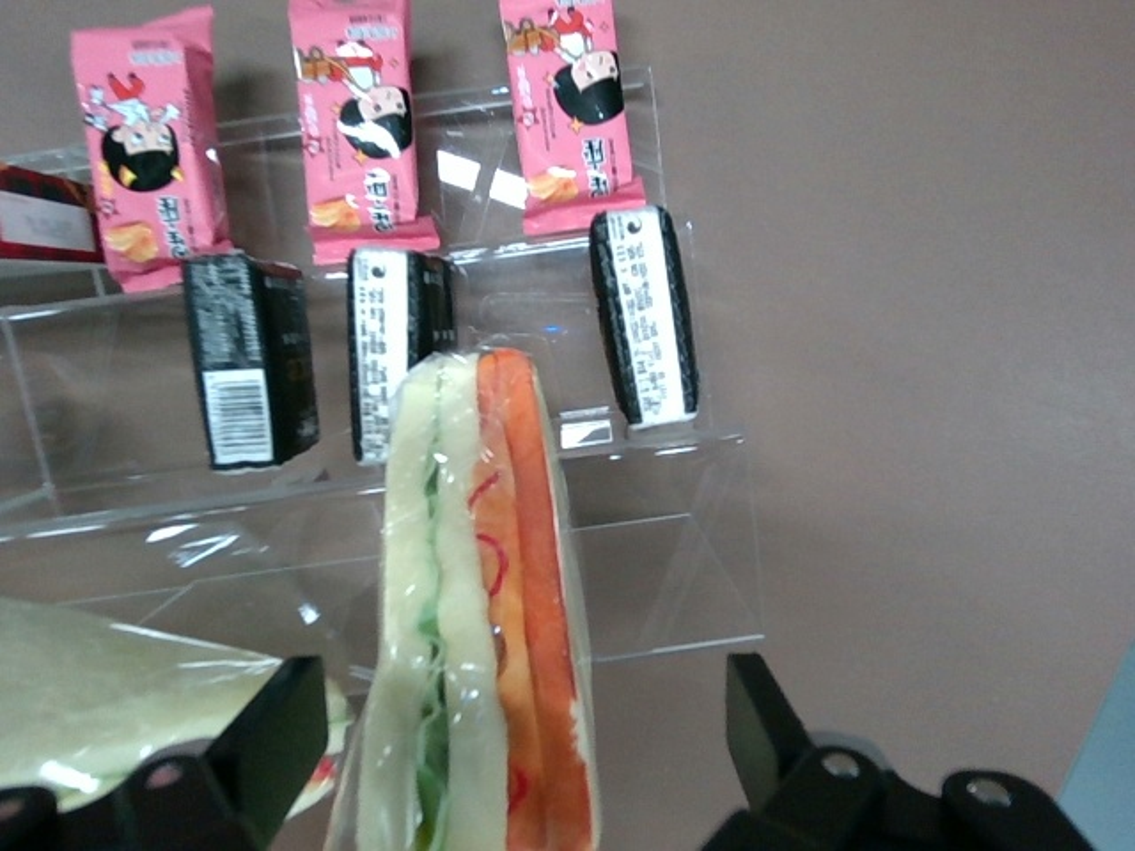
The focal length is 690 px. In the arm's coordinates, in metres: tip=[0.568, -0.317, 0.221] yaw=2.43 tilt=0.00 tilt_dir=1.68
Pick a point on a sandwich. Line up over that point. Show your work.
Sandwich: pixel (488, 621)
Where the gripper would land: (535, 641)
Offset right in the picture ~ -0.012 m
Offset up in the picture ~ 0.004 m
Picture right, in the arm's axes = (cos(yaw), sin(yaw)) = (cos(2.43), sin(2.43)) = (-0.757, 0.653)
Picture up, in the arm's axes = (-sin(yaw), cos(yaw)) = (-0.653, -0.757)
Move = offset right * picture right + offset up * picture up = -0.012 * (-0.757, 0.653) + 0.004 * (-0.653, -0.757) = (0.006, -0.011) m
Target = tip + move = (0.568, -0.317) + (0.006, -0.011) = (0.574, -0.328) m
Length of the move = sqrt(0.006**2 + (-0.011)**2) = 0.013 m
Lined up already (within 0.02 m)? 0.013 < 0.02, so yes
